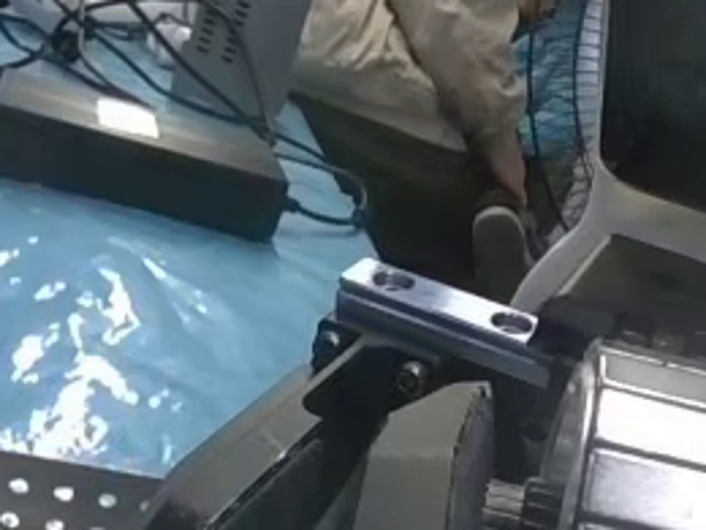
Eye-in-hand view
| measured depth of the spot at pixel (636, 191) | 14.8 centimeters |
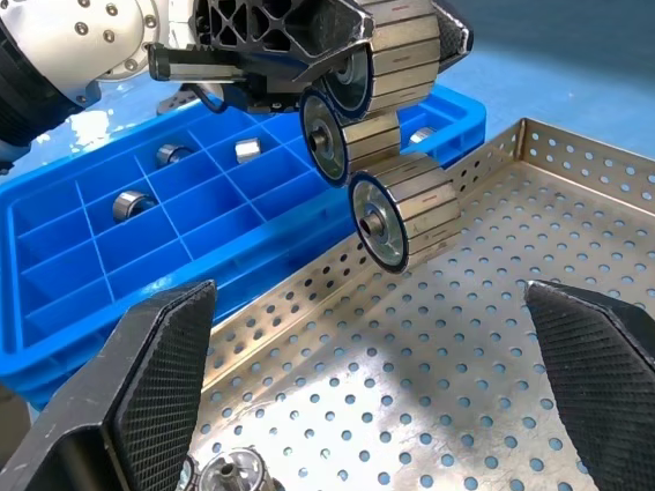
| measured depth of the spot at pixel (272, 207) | 34.5 centimeters |
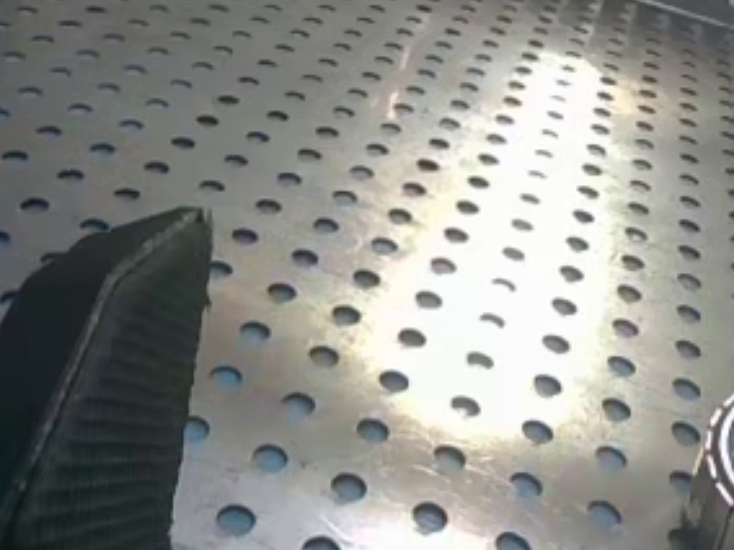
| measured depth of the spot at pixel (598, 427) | 21.2 centimeters |
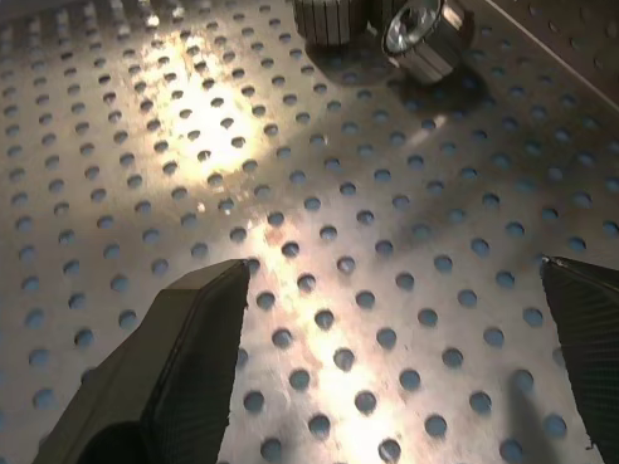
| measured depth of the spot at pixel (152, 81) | 26.5 centimeters |
